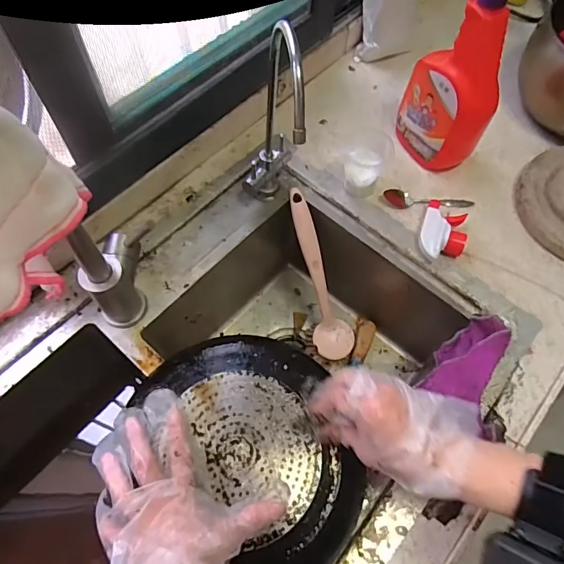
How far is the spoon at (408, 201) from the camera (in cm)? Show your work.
Edges: (382, 193), (469, 207)
Real span across the line of sight ≈ 12.6 cm
Span in the image = √((469 - 382)² + (207 - 193)²) = 88 px
Focal length ≈ 450 px
Depth = focal length × real span / span in the image = 450 × 12.6 / 88 = 64.4 cm
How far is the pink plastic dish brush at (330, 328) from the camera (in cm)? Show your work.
Edges: (290, 191), (349, 355)
Real span across the line of sight ≈ 26.3 cm
Span in the image = √((349 - 290)² + (355 - 191)²) = 174 px
Depth = focal length × real span / span in the image = 450 × 26.3 / 174 = 68.0 cm
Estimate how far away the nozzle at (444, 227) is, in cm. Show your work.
Edges: (434, 199), (434, 259)
Real span across the line of sight ≈ 8.1 cm
Span in the image = 259 - 199 = 60 px
Depth = focal length × real span / span in the image = 450 × 8.1 / 60 = 60.8 cm
